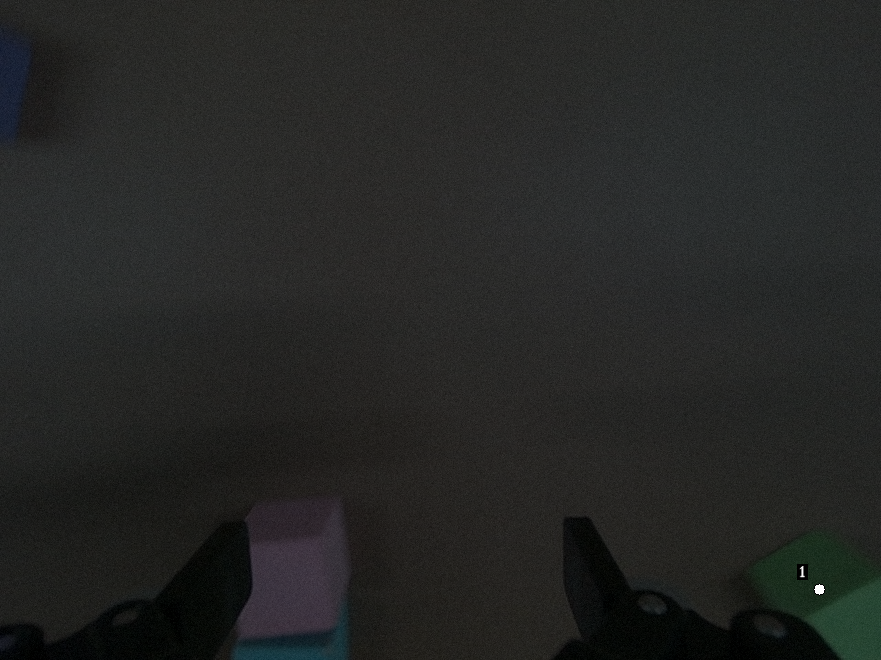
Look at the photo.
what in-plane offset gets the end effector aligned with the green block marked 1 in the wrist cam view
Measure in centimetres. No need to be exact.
right: 26 centimeters and down: 13 centimeters

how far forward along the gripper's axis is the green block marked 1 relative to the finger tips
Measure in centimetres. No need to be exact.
about 17 centimeters

